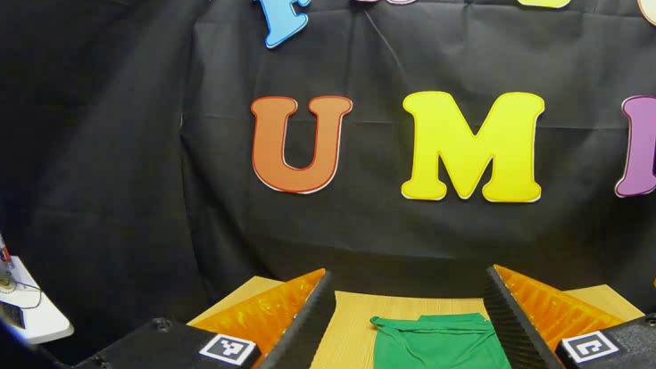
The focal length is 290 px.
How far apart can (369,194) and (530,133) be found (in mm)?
387

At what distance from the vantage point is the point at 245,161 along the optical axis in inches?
29.12

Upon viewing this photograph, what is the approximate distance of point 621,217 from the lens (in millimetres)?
403

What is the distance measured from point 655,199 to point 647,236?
113 mm

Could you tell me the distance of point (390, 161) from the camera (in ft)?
1.991

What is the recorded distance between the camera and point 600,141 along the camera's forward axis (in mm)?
408

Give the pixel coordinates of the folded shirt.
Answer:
[440, 349]

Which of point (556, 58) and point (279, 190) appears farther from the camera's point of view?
point (279, 190)

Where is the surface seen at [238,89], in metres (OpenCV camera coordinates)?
(-0.256, -0.272, 0.712)

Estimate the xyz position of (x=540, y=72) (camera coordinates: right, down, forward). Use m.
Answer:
(0.437, -0.267, 0.434)

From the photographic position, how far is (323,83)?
2.067 ft

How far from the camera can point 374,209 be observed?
639mm

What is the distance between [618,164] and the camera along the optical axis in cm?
39.2

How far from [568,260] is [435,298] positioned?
0.352 meters

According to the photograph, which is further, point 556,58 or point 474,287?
point 474,287

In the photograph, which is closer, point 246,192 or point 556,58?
point 556,58

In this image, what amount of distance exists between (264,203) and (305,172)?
15.6cm

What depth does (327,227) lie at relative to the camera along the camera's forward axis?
69.0cm
